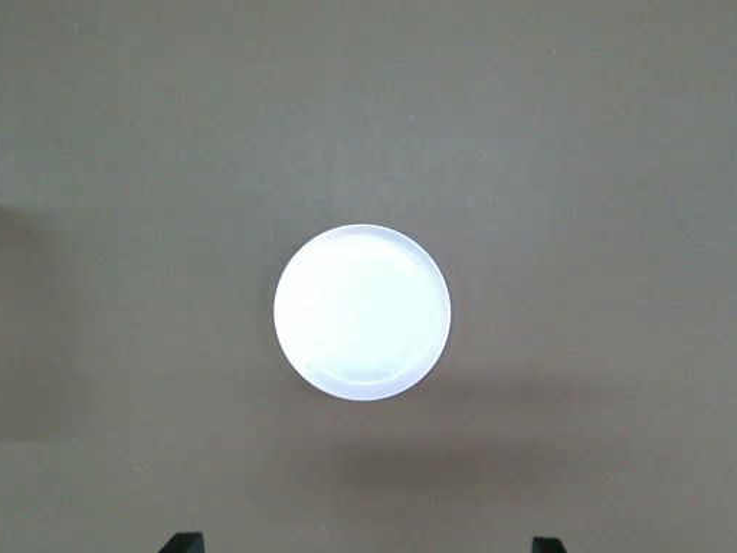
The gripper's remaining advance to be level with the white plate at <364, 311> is 17.3 inches.
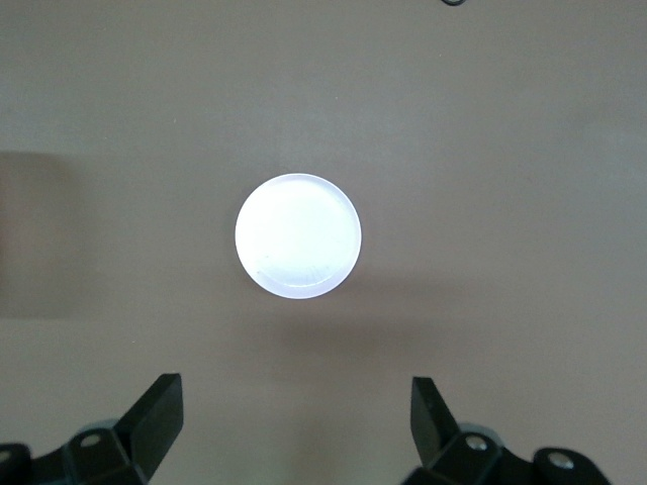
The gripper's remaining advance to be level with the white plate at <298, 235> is 16.8 inches.
